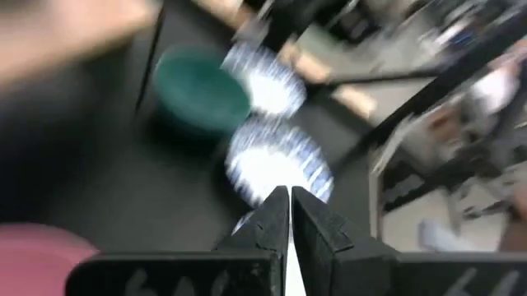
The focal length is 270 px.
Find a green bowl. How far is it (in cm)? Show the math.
Location: (203, 97)
Opposite edges: (157, 92), (245, 92)
Size in pixels = 245 - 157 = 88 px
Actual size: about 14.1 cm
Depth = focal length * actual size / size in pixels = 270 * 14.1 / 88 = 43.3 cm
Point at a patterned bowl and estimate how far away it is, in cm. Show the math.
Location: (275, 86)
Opposite edges: (229, 51), (296, 110)
Size in pixels = sqrt((296 - 229)^2 + (110 - 51)^2) = 89 px
Actual size: about 17.8 cm
Depth = focal length * actual size / size in pixels = 270 * 17.8 / 89 = 54.0 cm
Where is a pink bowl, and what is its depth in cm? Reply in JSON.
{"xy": [43, 251], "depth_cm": 20.4}
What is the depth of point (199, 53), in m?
0.43
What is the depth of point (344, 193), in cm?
53.2
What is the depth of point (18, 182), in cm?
27.7
